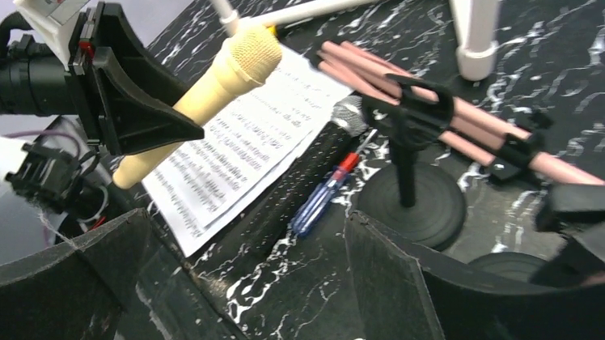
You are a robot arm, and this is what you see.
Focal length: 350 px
how far till the fingertips are even with the yellow microphone at (239, 71)
[centimetres]

16.8

Need the left-right offset of the yellow microphone at (239, 71) wrt the fingertips. [centimetres] Count left as positive.

0.9

